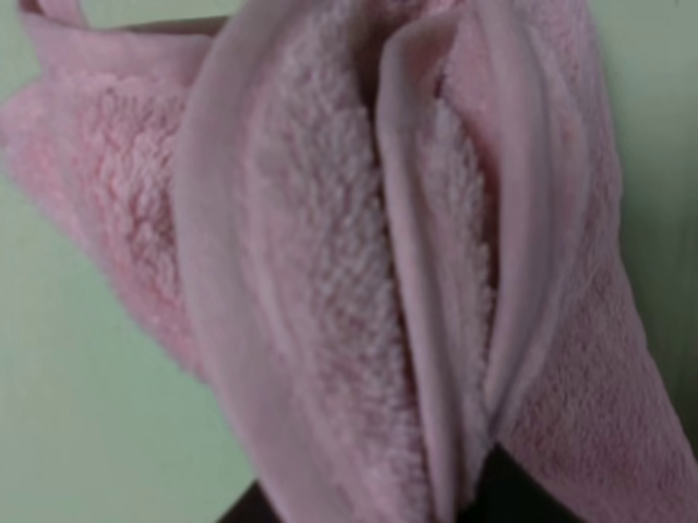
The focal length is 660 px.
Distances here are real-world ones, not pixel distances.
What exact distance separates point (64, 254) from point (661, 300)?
19.5cm

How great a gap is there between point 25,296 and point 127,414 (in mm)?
51

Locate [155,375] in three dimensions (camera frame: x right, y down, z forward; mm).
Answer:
(-65, 39, 225)

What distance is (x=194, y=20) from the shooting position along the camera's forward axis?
0.20 metres

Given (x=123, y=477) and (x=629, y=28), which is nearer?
(x=629, y=28)

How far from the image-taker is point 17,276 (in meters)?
0.22

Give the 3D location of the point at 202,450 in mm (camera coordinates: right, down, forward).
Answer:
(-50, 66, 229)

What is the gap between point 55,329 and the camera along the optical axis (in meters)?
0.22

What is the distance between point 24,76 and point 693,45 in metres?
0.21

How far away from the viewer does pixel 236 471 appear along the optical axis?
0.23 m

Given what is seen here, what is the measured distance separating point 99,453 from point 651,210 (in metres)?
0.20

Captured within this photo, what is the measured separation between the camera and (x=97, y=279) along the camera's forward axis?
0.719 feet

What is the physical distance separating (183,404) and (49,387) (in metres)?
0.04

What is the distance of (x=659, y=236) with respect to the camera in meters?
0.21

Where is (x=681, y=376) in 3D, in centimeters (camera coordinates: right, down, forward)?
(11.1, 3.9, 22.2)

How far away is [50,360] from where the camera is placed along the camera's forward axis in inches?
8.83

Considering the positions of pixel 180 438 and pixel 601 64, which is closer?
pixel 601 64

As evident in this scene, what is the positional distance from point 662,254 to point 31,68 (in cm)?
20.8

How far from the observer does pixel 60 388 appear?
22.6 centimetres

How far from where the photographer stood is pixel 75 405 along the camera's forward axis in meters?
0.23
